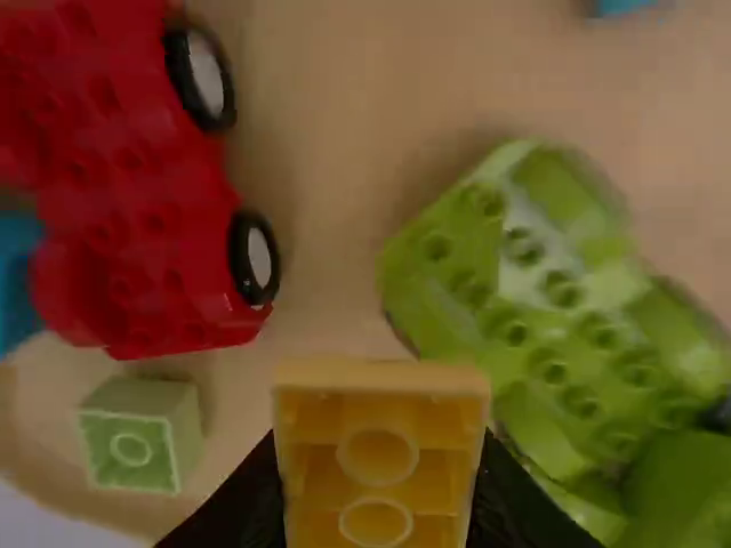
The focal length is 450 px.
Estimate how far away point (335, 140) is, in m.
0.124
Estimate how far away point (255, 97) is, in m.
0.121
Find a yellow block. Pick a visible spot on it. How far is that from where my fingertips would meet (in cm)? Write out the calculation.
Where the fingertips would meet: pixel (377, 440), depth ≈ 9.5 cm
Yellow block: pixel (379, 417), depth ≈ 6.7 cm
Forward = object depth − fingertip depth = 6.7 − 9.5 = -2.8 cm
Right of the fingertips ≈ 0.0 cm
Down from the fingertips ≈ -1.3 cm
Distance = √(forward² + right² + down²) = √((-2.8)² + 0.0² + (-1.3)²) = 3.1 cm
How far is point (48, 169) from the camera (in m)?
0.109
